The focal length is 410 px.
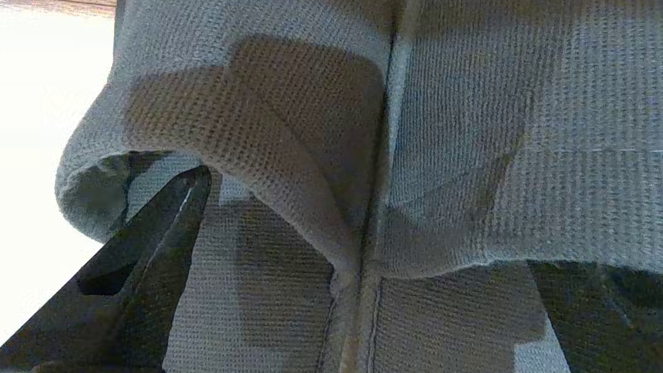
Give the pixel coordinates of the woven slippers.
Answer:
[551, 123]

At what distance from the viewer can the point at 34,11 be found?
0.524ft

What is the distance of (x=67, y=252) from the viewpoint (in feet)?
0.509

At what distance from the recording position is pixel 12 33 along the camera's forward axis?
16.0 cm

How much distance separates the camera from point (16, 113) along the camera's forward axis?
0.523 feet

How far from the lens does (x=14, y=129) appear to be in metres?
0.159

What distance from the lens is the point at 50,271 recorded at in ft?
0.509
